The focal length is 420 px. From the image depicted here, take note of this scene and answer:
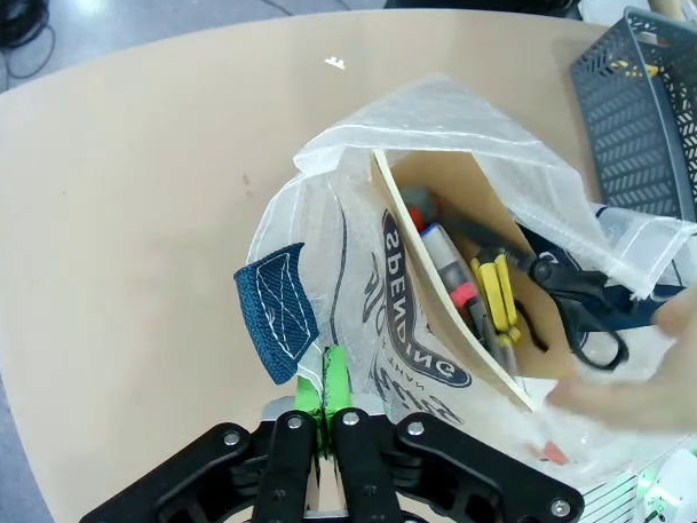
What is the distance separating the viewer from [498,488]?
0.079 metres

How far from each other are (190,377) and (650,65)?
0.700 metres

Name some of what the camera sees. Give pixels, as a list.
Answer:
- navy strap (277, 310)

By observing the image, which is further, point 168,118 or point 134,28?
point 134,28

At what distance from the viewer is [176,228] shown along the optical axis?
359 millimetres

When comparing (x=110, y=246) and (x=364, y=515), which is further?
(x=110, y=246)

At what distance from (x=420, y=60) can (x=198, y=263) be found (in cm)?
30.2

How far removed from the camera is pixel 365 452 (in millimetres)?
92

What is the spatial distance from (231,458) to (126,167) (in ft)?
1.137

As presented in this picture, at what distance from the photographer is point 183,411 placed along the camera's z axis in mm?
355

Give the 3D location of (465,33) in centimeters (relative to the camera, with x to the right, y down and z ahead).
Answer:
(13.1, -25.4, 40.3)

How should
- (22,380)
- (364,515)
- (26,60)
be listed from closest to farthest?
1. (364,515)
2. (22,380)
3. (26,60)

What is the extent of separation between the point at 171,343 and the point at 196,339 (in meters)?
0.025

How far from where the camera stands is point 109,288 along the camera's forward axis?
1.141 ft

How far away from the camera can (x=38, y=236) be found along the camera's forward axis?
1.104ft

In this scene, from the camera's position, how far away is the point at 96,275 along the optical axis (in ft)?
1.135

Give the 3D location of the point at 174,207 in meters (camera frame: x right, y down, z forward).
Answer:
(-0.160, -0.050, 0.359)

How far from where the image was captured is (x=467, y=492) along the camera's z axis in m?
0.087
